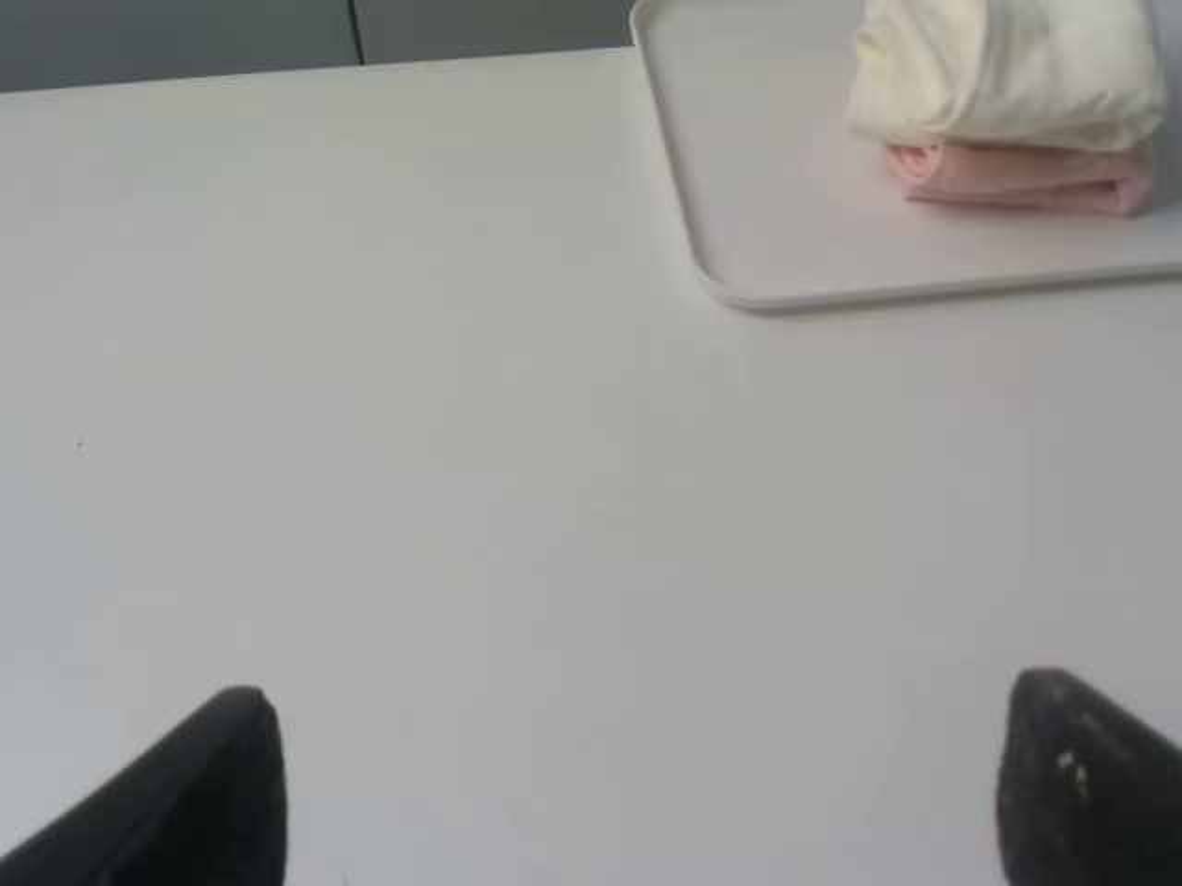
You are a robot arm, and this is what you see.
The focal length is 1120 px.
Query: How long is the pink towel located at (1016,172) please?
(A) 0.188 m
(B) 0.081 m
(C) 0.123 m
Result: C
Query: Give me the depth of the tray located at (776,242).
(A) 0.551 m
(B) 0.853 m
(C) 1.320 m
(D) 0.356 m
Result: A
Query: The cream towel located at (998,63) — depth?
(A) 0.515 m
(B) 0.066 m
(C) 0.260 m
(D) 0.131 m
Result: A
